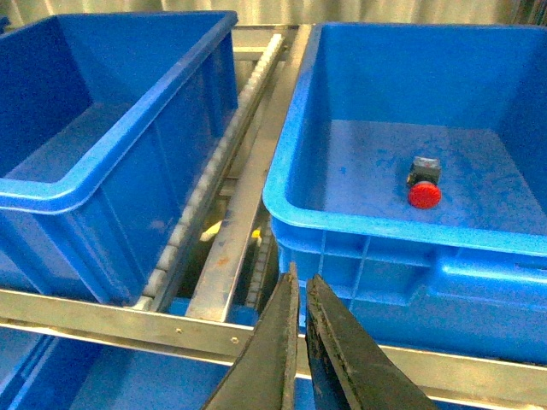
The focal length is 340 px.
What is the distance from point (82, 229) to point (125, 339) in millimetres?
162

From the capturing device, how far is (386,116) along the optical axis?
1.993 ft

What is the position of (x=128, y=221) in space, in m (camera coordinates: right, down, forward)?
(-0.139, 0.013, 0.323)

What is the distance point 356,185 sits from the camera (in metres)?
0.486

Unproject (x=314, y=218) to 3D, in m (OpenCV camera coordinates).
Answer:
(0.022, 0.006, 0.191)

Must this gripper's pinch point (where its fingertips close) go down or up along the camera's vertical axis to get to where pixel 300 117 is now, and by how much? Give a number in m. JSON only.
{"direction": "up", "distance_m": 0.104}

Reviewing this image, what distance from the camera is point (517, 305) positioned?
19.5 centimetres

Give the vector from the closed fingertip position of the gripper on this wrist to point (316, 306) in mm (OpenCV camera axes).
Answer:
(3, 2, -17)

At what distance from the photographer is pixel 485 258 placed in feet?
0.601

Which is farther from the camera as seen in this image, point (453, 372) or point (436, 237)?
point (453, 372)

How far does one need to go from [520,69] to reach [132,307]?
2.029 ft

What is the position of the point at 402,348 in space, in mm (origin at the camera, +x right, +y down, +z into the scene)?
(103, 111, 269)

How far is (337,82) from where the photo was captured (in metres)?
0.592

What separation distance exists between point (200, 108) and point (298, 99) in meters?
0.214

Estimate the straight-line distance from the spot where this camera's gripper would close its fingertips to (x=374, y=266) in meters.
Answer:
0.124

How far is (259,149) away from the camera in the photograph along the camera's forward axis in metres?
0.541

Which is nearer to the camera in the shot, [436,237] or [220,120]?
[436,237]

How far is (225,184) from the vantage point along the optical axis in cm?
52.7

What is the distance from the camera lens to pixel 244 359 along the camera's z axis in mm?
66

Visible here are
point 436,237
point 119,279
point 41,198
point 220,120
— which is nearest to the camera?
point 436,237

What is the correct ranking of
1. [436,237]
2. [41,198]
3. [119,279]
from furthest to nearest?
[119,279] > [41,198] > [436,237]

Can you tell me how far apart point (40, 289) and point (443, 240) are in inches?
14.17

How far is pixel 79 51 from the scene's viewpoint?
65.3 centimetres

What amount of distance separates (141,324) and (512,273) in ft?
1.038

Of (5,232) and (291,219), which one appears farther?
(5,232)

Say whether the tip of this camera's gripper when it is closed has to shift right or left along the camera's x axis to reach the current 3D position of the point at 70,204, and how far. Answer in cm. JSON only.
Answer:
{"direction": "left", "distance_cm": 15.1}

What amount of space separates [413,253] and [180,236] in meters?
0.301
